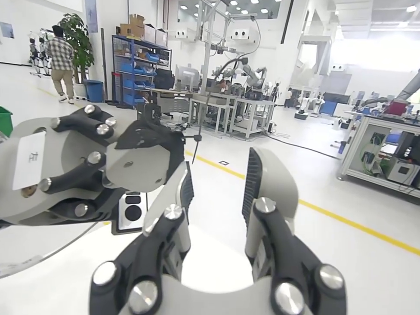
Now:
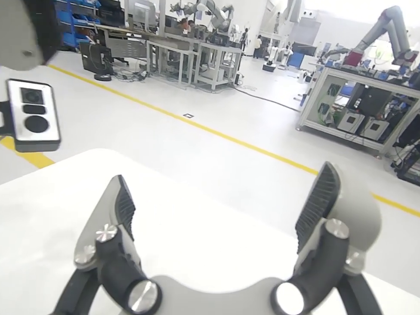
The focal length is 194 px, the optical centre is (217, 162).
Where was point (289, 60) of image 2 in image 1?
[322, 108]
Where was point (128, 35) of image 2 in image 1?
[175, 95]
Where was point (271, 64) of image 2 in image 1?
[303, 112]
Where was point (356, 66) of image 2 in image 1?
[400, 115]
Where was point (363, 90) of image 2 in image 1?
[413, 139]
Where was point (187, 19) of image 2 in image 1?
[225, 79]
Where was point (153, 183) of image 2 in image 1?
[202, 246]
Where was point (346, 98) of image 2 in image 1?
[392, 146]
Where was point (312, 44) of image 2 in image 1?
[344, 93]
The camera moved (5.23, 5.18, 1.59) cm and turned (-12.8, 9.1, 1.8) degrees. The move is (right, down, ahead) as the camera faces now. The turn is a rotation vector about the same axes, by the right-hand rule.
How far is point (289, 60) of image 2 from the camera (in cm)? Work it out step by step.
Same point in image 1: (322, 108)
Lens distortion: small
With the camera's turn undone = (322, 108) rotated by (12.8, -9.1, -1.8) degrees = (290, 60)
Parallax in x = 290 − 289 = 1 px, too small to triangulate
Depth ≈ 623.2 cm
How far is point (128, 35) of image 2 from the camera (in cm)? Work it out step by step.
Same point in image 1: (175, 95)
Lens distortion: small
With the camera's turn undone = (175, 95) rotated by (12.8, -9.1, -1.8) degrees = (131, 38)
Parallax in x = 131 − 128 = 3 px, too small to triangulate
Depth ≈ 357.0 cm
